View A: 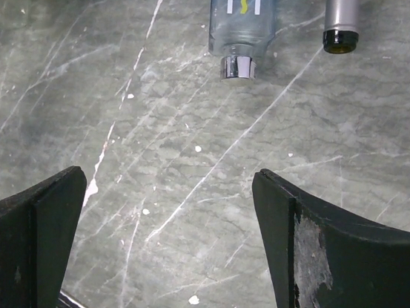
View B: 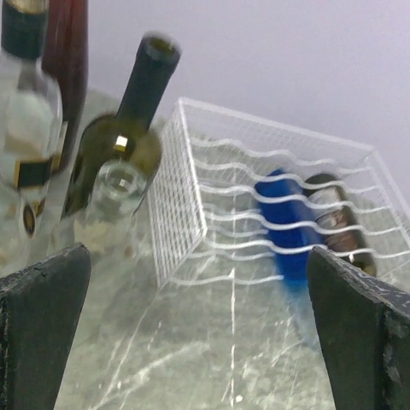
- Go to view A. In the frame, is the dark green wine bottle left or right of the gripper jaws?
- Right.
